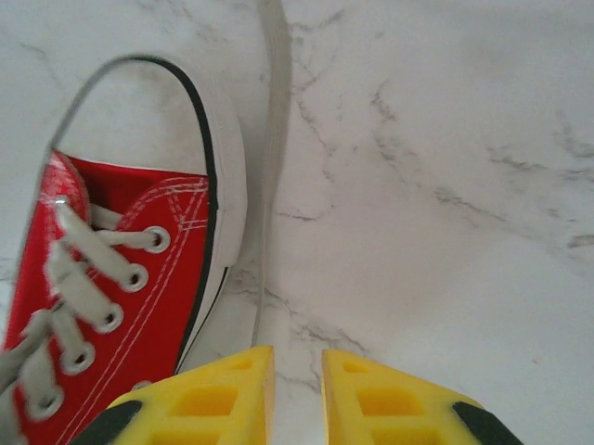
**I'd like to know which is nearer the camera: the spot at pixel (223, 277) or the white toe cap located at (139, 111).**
The white toe cap located at (139, 111) is in front.

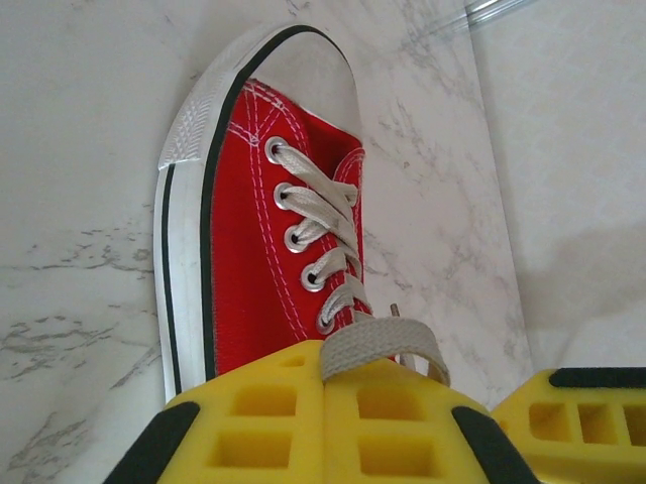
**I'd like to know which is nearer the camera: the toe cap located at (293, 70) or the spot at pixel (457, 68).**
The toe cap located at (293, 70) is in front.

